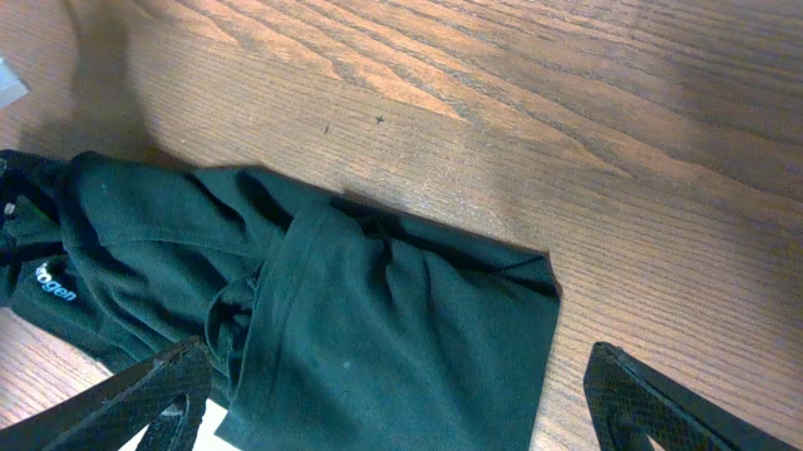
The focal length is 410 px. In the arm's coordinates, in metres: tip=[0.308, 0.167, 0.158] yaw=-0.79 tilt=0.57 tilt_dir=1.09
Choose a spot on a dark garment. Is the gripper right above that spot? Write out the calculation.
Dark garment: pixel (374, 318)
Going straight down, the gripper lands at: (447, 310)
Offset right in the picture ≈ -0.042 m
Offset up in the picture ≈ -0.005 m
Picture right, in the arm's axes = (cos(yaw), sin(yaw)) = (cos(-0.79), sin(-0.79)) = (0.704, -0.710)
Picture up, in the arm's axes = (-sin(yaw), cos(yaw)) = (0.710, 0.704)
Move = offset right × picture right + offset up × picture up = -0.042 × (0.704, -0.710) + (-0.005) × (0.710, 0.704) = (-0.033, 0.026) m
New position = tip + move = (0.308, 0.167) + (-0.033, 0.026) = (0.275, 0.193) m
Distance to move = √((-0.033)² + 0.026²) = 0.042 m
Lined up (within 0.02 m)? 0.042 ≥ 0.02, so no
